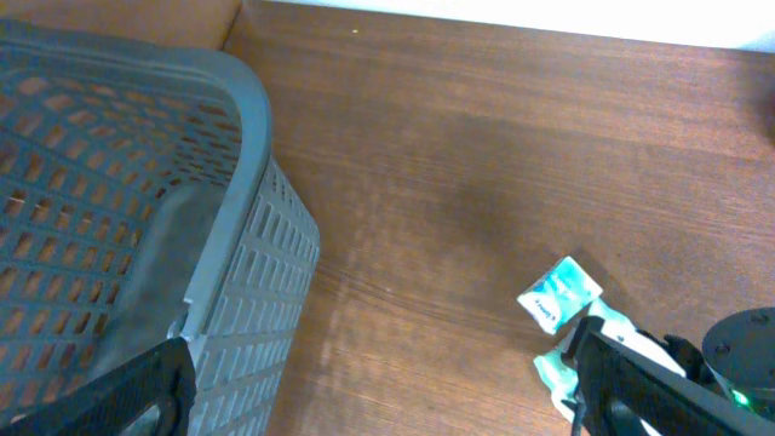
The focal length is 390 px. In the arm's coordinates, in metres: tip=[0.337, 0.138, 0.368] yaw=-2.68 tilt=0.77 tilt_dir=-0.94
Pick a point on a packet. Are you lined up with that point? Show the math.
Packet: pixel (555, 298)
Going straight down, the gripper lands at: (437, 344)
Offset right in the picture ≈ 0.127 m
Offset up in the picture ≈ 0.049 m
Picture right, in the arm's axes = (cos(yaw), sin(yaw)) = (cos(-2.68), sin(-2.68)) = (-0.895, -0.445)
Picture up, in the arm's axes = (-sin(yaw), cos(yaw)) = (0.445, -0.895)
Move = offset right · picture right + offset up · picture up = 0.127 · (-0.895, -0.445) + 0.049 · (0.445, -0.895) = (-0.092, -0.100) m
New position = tip + move = (0.337, 0.138) + (-0.092, -0.100) = (0.245, 0.038) m
Length of the move = √((-0.092)² + (-0.100)²) = 0.136 m
Lined up (within 0.02 m)? 0.136 ≥ 0.02, so no
